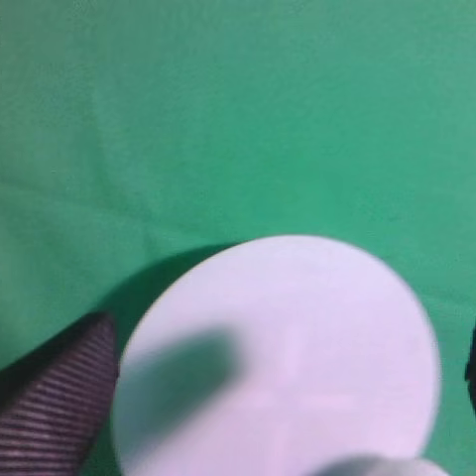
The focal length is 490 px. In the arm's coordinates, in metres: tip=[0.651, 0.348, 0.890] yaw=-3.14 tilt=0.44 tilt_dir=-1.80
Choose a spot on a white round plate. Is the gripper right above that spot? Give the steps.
White round plate: pixel (325, 336)
Going straight down, the gripper lands at: (275, 314)
Error right in the image ≈ 0.020 m
Error up in the image ≈ -0.009 m
Image right, in the arm's axes = (cos(yaw), sin(yaw)) = (cos(-3.14), sin(-3.14)) = (-1.000, -0.002)
Image up, in the arm's axes = (-sin(yaw), cos(yaw)) = (0.002, -1.000)
Move = error right × image right + error up × image up = 0.020 × (-1.000, -0.002) + (-0.009) × (0.002, -1.000) = (-0.020, 0.009) m
Target = tip + move = (0.651, 0.348) + (-0.020, 0.009) = (0.631, 0.357) m
Distance to move = √((-0.020)² + 0.009²) = 0.022 m
Lined up (within 0.02 m)? 0.022 ≥ 0.02, so no
